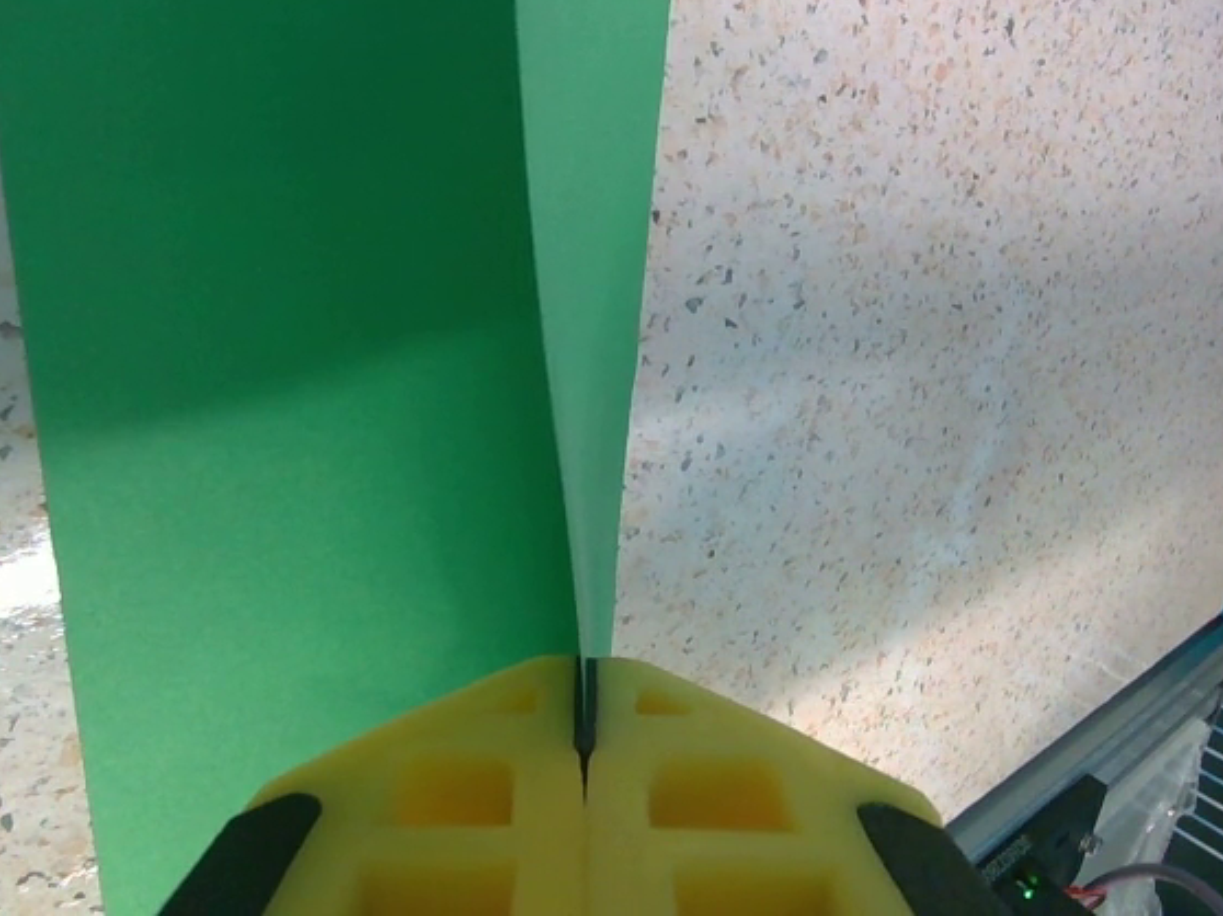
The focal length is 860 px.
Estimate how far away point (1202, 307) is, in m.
0.336
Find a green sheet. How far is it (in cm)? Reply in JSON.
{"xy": [292, 172], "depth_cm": 11.5}
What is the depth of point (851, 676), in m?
0.254
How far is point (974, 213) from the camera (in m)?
0.217
